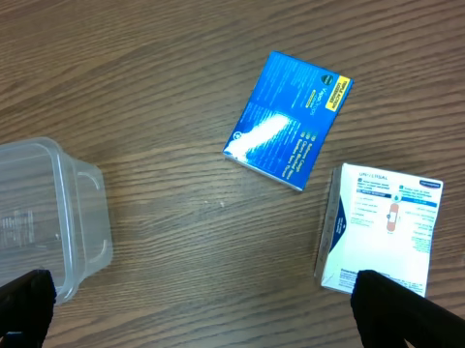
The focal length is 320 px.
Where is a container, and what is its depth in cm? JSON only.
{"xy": [4, 203], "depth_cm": 36.1}
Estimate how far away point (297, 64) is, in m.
0.30
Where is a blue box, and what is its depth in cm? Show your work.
Pixel: (299, 95)
Endpoints: (261, 173), (312, 64)
Apparent span = √((312 - 261)² + (173 - 64)²) = 120 px
Actual span ≈ 11.3 cm
Depth = focal length · actual span / apparent span = 320 · 11.3 / 120 = 30.1 cm
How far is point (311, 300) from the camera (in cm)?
29.9
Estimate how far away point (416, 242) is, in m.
0.25
